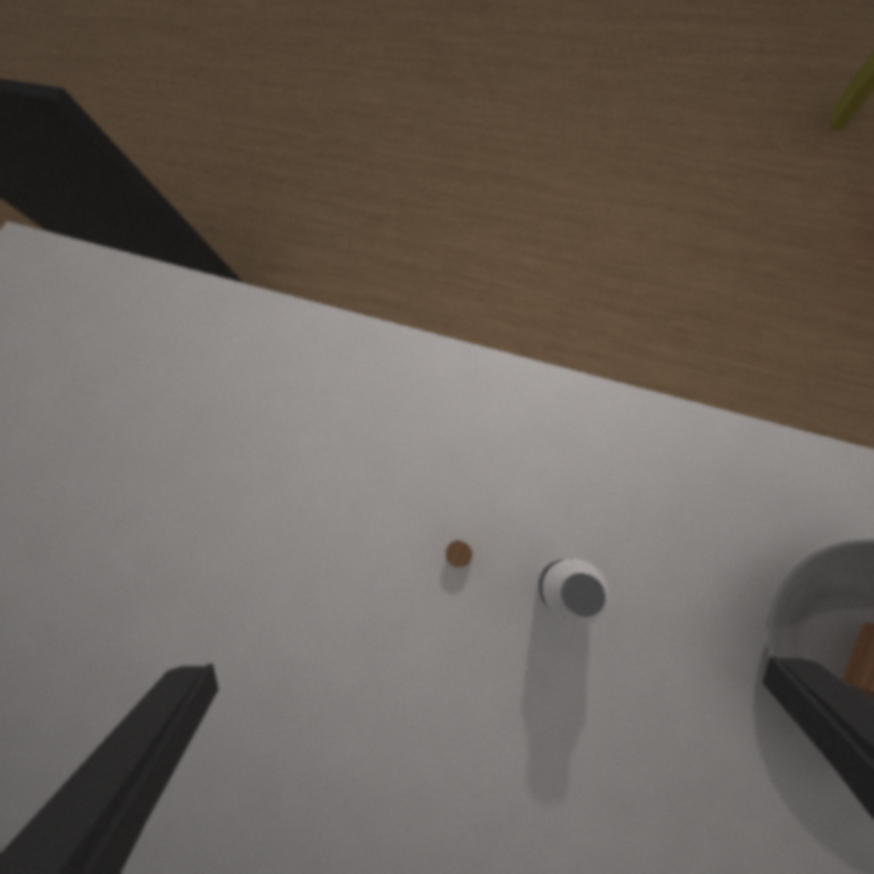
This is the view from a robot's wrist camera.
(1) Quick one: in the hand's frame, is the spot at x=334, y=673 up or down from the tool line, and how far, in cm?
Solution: 28.9 down
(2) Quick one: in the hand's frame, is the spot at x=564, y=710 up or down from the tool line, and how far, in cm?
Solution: 28.9 down
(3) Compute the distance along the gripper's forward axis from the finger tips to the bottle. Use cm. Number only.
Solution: 19.6
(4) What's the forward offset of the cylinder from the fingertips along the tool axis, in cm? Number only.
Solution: 29.7
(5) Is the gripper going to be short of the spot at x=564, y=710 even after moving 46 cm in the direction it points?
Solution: Nope.
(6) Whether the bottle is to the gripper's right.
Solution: Yep.
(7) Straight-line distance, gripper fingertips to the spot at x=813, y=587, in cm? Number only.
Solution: 44.4
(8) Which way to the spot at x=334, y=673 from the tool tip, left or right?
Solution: left
